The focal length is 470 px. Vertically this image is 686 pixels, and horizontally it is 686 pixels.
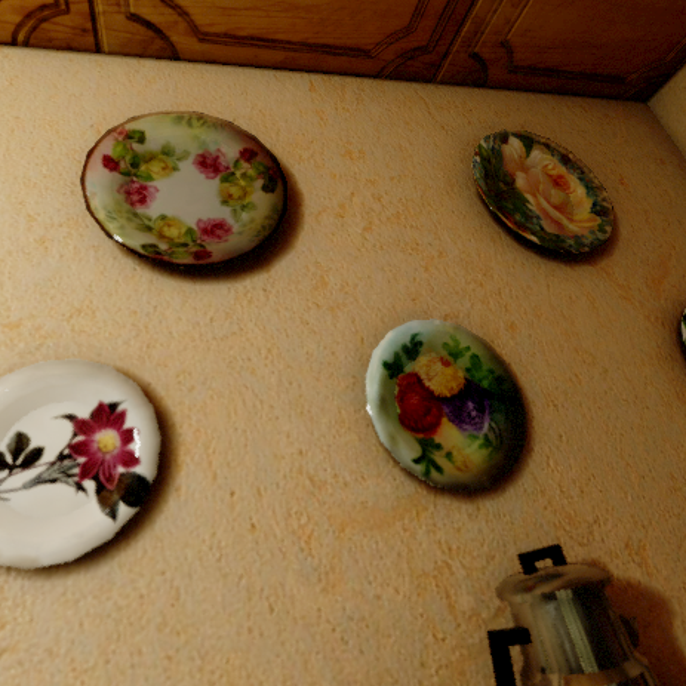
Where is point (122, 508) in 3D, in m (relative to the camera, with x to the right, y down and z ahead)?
(-0.29, 0.22, 0.63)

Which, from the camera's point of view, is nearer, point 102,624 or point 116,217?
point 102,624

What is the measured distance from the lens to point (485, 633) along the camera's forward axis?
0.75m

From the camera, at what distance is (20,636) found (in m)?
0.57

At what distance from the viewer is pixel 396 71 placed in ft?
3.93

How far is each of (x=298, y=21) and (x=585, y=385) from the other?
994 millimetres

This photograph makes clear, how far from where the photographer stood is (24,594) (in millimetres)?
589

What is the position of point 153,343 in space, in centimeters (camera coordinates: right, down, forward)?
(-31, 0, 76)

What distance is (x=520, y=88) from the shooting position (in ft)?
4.45

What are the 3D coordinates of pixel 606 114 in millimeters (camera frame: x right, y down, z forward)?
(797, -700, 1443)

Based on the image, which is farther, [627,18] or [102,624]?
[627,18]

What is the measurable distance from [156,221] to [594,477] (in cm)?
92

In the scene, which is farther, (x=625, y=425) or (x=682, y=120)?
(x=682, y=120)

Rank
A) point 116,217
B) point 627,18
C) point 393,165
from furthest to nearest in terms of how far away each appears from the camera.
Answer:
point 627,18, point 393,165, point 116,217

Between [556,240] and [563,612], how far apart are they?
30.3 inches

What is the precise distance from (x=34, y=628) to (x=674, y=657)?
93 cm

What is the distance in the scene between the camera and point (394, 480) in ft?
2.60

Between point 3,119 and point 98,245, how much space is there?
0.34m

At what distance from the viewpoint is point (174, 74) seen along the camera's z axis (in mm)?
1000

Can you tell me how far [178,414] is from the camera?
0.73 m

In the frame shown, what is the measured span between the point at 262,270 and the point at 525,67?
1.00 meters

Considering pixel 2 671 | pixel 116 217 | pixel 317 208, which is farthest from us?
pixel 317 208

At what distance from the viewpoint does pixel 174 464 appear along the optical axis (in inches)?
27.5
